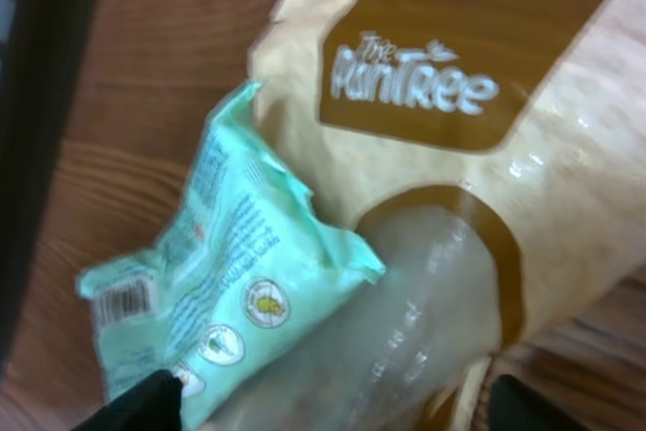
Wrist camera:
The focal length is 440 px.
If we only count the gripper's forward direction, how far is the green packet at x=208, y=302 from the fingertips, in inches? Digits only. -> 1.4
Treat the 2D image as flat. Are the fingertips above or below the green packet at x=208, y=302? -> below
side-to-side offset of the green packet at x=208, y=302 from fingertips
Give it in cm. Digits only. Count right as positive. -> -4.0
